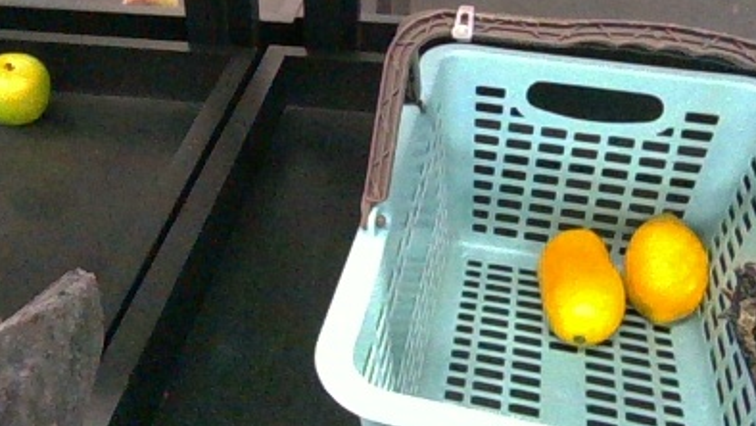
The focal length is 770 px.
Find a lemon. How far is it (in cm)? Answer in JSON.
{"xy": [666, 267], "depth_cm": 60.3}
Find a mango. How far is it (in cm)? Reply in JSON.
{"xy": [580, 286], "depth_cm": 59.3}
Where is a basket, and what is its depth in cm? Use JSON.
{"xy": [354, 350], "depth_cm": 37.1}
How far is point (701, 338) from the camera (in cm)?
60.1
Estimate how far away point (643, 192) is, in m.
0.65
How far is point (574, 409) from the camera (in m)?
0.55
